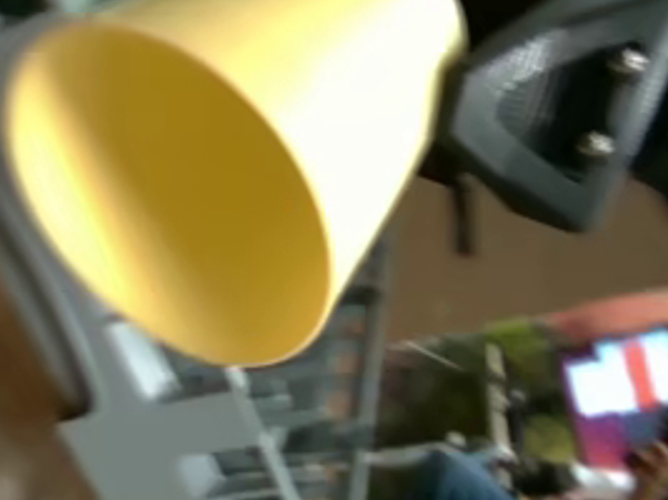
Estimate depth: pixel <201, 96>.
Roughly 5.1 inches from the viewpoint.
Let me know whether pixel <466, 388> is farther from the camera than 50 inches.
Yes
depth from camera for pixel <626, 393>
98.3 inches.
